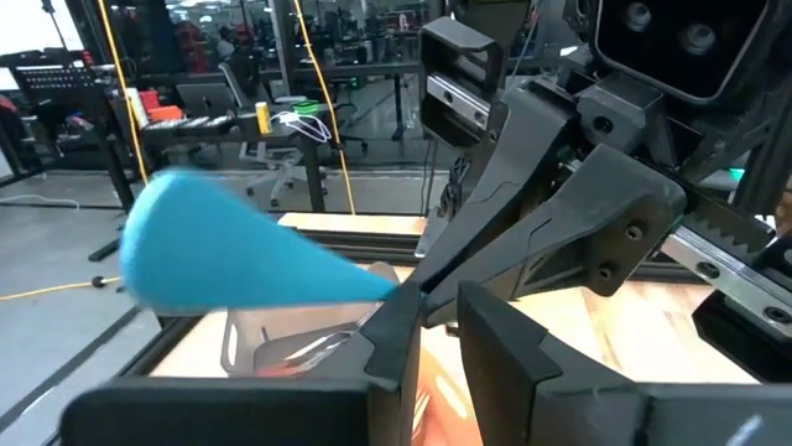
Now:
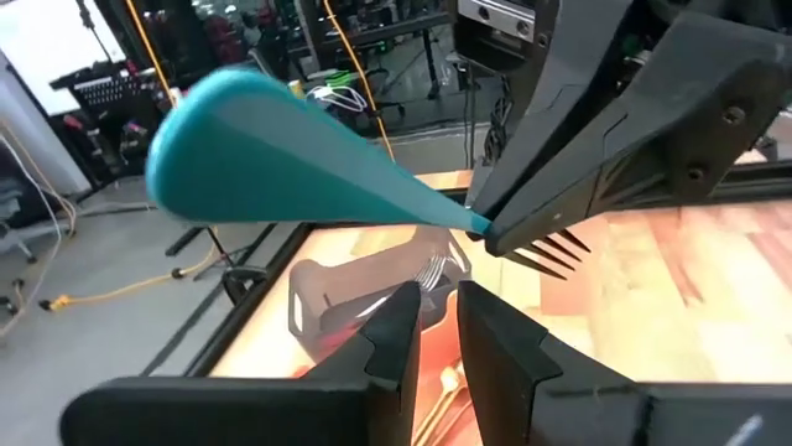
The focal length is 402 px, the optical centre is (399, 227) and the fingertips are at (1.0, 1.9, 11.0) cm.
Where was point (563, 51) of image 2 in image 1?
[507, 151]
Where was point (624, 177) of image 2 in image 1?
[546, 269]
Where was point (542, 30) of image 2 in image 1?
[493, 127]
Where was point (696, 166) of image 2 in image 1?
[606, 266]
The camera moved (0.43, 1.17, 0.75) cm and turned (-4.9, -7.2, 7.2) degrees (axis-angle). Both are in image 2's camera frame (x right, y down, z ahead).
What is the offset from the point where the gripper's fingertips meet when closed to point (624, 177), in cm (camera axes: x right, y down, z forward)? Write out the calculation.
In image 1: (546, 269)
Lens distortion: small
Corrected for the turn = (546, 269) rotated by (4.9, 7.2, -7.2) degrees = (608, 213)
Parallax in y = 213 - 177 = 36 px
Pixels from centre = 213 - 227 = -14 px
Depth = (focal length · move down - pixels from centre · move ahead) / parallax = (402 · 1.17 - (-14) · 0.75) / 36 = (470.34 - (-10.5)) / 36 = 480.84 / 36 = 13.4 cm
Right of the camera = (x - centre x) · depth / focal length = (624 - 399) · 13.4 / 402 = 7.5 cm
Down from the camera = (y - centre y) · depth / focal length = (177 - 227) · 13.4 / 402 = -1.7 cm
From the fingertips = (right, down, depth) - fingertips = (7.5, -1.7, 13.4) - (1.0, 1.9, 11.0) = (6.5, -3.6, 2.4) cm
Would closing now pinch that exact spot? no
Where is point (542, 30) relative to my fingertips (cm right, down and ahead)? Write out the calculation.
In image 1: (493, 127)
Lens distortion: small
Corrected for the turn = (493, 127) rotated by (4.9, 7.2, -7.2) degrees = (535, 70)
Parallax in y = 70 - 30 = 40 px
Pixels from centre = 70 - 227 = -157 px
Depth = (focal length · move down - pixels from centre · move ahead) / parallax = (402 · 1.17 - (-157) · 0.75) / 40 = (470.34 - (-117.75)) / 40 = 588.09 / 40 = 14.7 cm
Right of the camera = (x - centre x) · depth / focal length = (542 - 399) · 14.7 / 402 = 5.2 cm
Down from the camera = (y - centre y) · depth / focal length = (30 - 227) · 14.7 / 402 = -7.2 cm
From the fingertips = (right, down, depth) - fingertips = (5.2, -7.2, 14.7) - (1.0, 1.9, 11.0) = (4.2, -9.1, 3.7) cm
Would closing now pinch that exact spot? no
